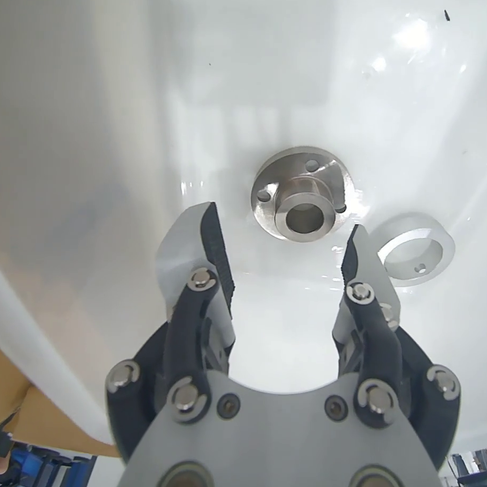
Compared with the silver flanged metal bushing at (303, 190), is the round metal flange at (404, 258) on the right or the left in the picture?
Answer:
Right
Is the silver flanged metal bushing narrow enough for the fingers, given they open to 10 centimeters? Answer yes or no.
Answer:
Yes
